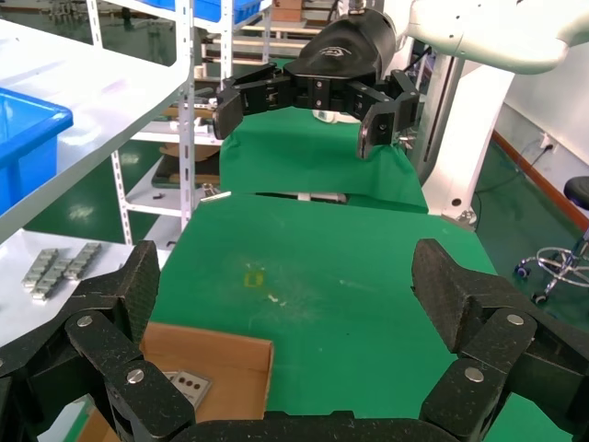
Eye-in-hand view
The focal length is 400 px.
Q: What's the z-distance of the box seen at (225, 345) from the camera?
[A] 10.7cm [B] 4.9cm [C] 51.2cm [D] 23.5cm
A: [C]
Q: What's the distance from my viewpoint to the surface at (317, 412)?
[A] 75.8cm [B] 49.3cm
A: [B]
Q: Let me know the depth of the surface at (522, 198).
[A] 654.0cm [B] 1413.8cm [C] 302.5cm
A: [C]
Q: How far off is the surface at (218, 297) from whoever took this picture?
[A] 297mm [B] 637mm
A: [B]
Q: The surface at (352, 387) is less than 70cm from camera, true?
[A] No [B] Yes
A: [B]
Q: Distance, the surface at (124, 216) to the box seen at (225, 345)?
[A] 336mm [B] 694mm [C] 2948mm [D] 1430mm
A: [D]
